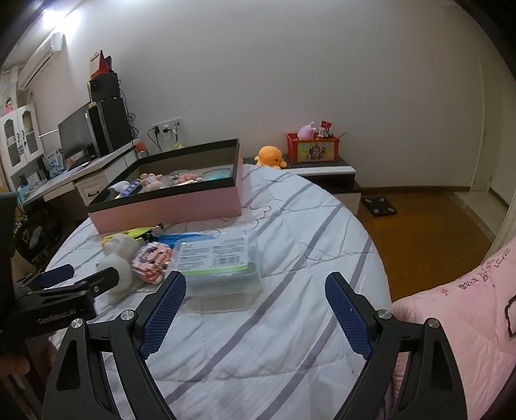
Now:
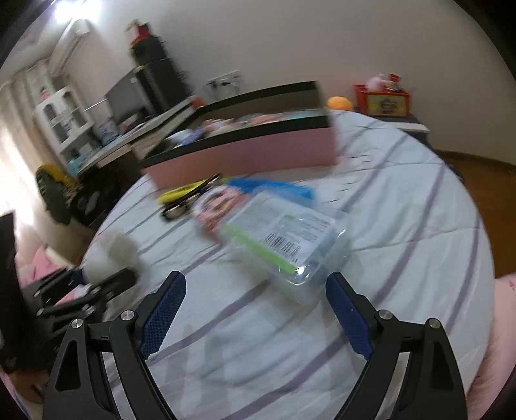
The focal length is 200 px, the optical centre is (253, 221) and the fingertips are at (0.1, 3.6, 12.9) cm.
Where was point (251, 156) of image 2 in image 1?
[174, 210]
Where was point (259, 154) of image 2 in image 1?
[180, 208]
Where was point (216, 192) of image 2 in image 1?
[150, 247]
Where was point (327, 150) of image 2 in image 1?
[234, 204]
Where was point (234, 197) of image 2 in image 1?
[164, 252]
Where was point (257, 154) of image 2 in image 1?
[178, 208]
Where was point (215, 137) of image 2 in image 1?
[146, 193]
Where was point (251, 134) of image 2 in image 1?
[174, 192]
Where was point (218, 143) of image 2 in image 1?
[149, 198]
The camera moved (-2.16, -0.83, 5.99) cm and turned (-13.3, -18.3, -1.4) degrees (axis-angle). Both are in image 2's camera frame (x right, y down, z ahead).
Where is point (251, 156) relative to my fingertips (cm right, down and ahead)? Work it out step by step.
Same point in image 1: (174, 210)
Lens distortion: too large to triangulate
Depth by eye ≈ 22.1 cm
Right of the camera ≈ -0.2 cm
Down from the camera ≈ -7.5 cm
Offset = (right, down, depth) - fingertips = (-0.2, -7.5, 22.1) - (0.1, 3.6, 12.9) = (-0.3, -11.1, 9.2) cm
Would closing now pinch that exact spot? no
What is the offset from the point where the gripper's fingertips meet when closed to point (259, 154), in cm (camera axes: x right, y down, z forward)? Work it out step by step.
Same point in image 1: (180, 208)
Lens distortion: too large to triangulate
Depth by eye ≈ 21.6 cm
Right of the camera ≈ 0.7 cm
Down from the camera ≈ -7.6 cm
Offset = (right, down, depth) - fingertips = (0.7, -7.6, 21.6) - (0.1, 3.6, 12.9) = (0.6, -11.2, 8.7) cm
Would closing now pinch that exact spot? no
